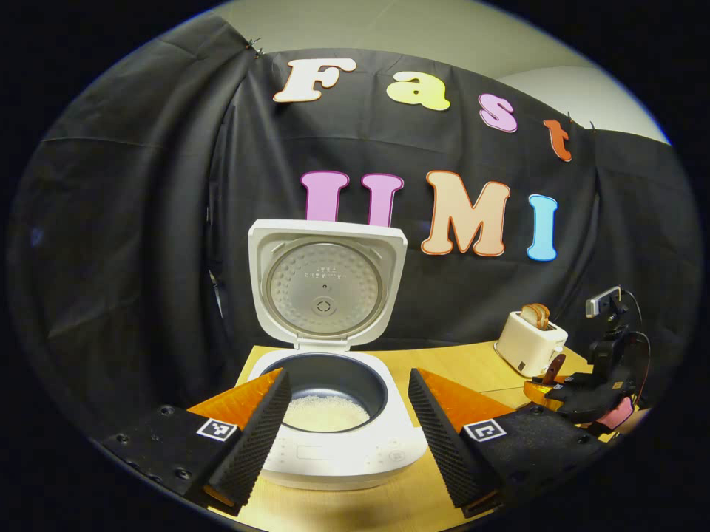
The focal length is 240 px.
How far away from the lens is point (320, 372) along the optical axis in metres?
0.411

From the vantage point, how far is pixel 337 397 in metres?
0.406

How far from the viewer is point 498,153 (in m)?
0.624

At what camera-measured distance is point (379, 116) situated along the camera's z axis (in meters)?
0.615

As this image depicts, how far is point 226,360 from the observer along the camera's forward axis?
27.43 inches

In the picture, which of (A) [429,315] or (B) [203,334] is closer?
(B) [203,334]

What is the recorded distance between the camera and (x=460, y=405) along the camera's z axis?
3.39 inches

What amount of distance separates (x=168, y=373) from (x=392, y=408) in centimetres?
64.0

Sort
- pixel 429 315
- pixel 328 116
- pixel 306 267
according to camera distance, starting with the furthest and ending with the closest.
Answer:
pixel 429 315, pixel 328 116, pixel 306 267

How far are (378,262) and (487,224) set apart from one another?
552 millimetres

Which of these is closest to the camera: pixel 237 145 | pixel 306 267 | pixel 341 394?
pixel 306 267

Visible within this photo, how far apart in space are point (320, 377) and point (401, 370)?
0.931ft

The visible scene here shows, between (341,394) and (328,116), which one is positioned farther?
(328,116)

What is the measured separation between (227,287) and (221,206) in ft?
0.931

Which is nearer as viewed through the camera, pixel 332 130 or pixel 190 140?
pixel 190 140

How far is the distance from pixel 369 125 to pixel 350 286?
1.979ft

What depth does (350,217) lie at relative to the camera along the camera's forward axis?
0.710 meters

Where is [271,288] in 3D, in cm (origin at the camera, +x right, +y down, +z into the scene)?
(-13.5, 4.1, 36.1)

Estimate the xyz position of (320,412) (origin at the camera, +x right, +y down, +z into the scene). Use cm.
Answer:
(-6.4, 31.4, 36.2)

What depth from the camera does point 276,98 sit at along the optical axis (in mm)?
597

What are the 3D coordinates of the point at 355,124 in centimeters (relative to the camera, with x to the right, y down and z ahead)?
(0.3, -51.2, 62.6)

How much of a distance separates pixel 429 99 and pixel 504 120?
0.306 m

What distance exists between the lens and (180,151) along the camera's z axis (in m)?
0.424
